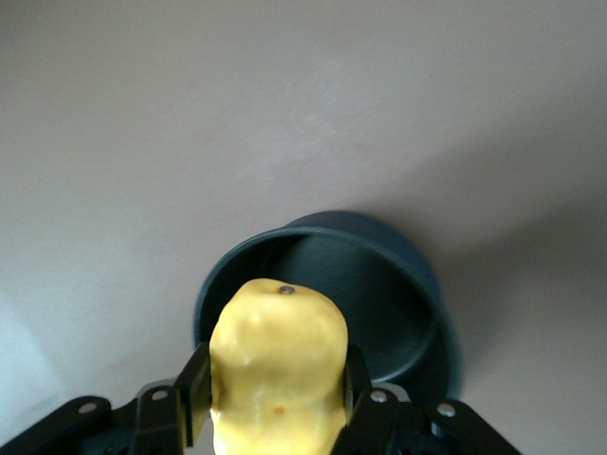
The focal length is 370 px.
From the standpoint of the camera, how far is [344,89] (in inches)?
10.39

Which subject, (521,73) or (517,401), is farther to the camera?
(517,401)

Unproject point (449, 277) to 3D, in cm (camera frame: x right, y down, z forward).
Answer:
(10.6, 3.6, 27.2)

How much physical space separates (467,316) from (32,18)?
0.448 meters

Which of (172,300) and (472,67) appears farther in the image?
(172,300)

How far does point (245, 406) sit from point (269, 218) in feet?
0.603

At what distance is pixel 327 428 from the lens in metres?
0.141

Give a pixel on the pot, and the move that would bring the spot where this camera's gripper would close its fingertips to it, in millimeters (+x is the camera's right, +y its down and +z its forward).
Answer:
(379,294), offset (69, -8, 125)

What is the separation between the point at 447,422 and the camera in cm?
10.1

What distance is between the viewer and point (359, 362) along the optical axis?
0.453 ft

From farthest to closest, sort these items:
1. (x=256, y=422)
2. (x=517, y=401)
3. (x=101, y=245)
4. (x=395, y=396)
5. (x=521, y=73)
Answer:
1. (x=101, y=245)
2. (x=517, y=401)
3. (x=521, y=73)
4. (x=256, y=422)
5. (x=395, y=396)

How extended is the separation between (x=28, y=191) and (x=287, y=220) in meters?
0.285

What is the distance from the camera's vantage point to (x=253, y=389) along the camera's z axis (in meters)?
0.135

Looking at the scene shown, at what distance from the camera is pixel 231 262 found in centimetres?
23.6

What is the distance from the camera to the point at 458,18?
0.233 metres

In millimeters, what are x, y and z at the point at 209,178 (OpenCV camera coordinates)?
(-82, -43, 312)

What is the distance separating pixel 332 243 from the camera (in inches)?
11.45

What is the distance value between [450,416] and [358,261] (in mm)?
188

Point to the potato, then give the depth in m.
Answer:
(275, 365), 0.134 m
